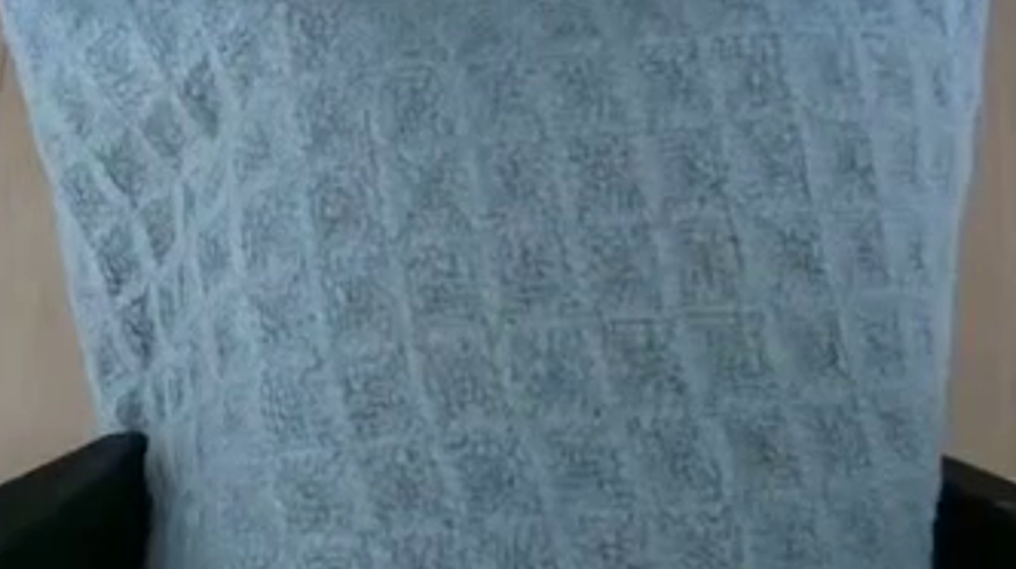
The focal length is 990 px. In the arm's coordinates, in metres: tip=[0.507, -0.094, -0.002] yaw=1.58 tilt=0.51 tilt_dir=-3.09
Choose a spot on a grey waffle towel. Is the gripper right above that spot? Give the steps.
Grey waffle towel: at (506, 197)
Spot straight below the gripper: (494, 476)
Offset right in the image ≈ 0.000 m
Offset up in the image ≈ 0.025 m
Image right, in the arm's axes = (cos(yaw), sin(yaw)) = (cos(1.58), sin(1.58)) = (-0.009, 1.000)
Image up, in the arm's axes = (-sin(yaw), cos(yaw)) = (-1.000, -0.009)
Move = offset right × image right + offset up × image up = 0.000 × (-0.009, 1.000) + 0.025 × (-1.000, -0.009) = (-0.025, 0.000) m
New position = tip + move = (0.507, -0.094) + (-0.025, 0.000) = (0.482, -0.094) m
Length of the move = √((-0.025)² + 0.000²) = 0.025 m
Lined up (within 0.02 m)? 0.025 ≥ 0.02, so no
